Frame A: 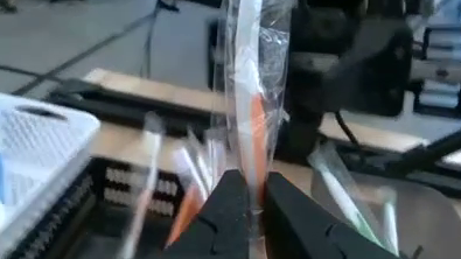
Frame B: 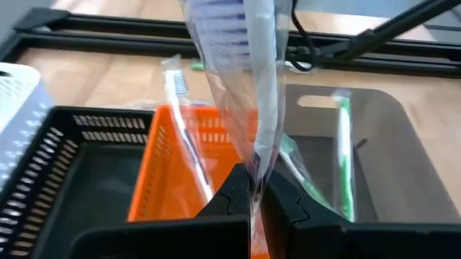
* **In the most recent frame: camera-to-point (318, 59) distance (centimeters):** 36.4
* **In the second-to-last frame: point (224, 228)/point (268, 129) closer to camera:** point (224, 228)
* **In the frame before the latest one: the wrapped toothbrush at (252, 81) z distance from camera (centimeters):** 10.8
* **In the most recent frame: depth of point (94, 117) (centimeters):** 24.7
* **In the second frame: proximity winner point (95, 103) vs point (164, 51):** point (95, 103)
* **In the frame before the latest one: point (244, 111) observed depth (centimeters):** 10.6
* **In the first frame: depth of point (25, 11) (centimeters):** 382.1
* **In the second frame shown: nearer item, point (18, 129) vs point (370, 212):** point (18, 129)
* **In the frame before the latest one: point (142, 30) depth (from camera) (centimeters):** 382.9
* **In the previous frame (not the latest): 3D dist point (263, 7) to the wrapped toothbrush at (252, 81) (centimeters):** 2.3
